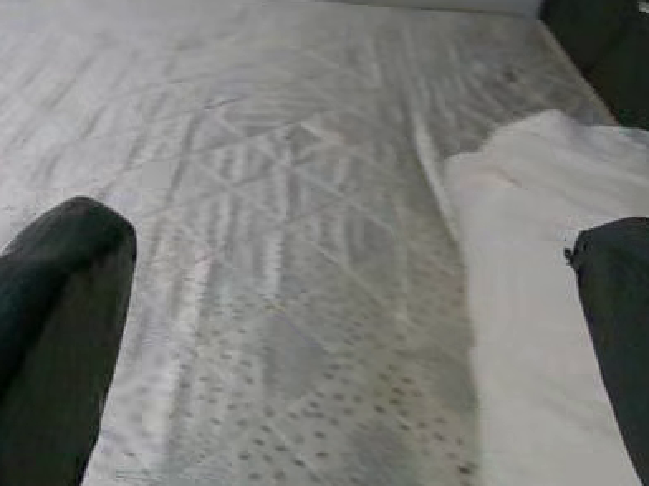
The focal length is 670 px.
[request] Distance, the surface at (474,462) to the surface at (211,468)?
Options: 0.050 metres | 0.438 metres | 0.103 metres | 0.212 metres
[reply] 0.212 metres
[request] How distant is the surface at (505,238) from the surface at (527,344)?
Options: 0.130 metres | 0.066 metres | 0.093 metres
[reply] 0.130 metres
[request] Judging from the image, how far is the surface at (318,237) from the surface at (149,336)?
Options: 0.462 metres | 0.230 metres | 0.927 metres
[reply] 0.230 metres
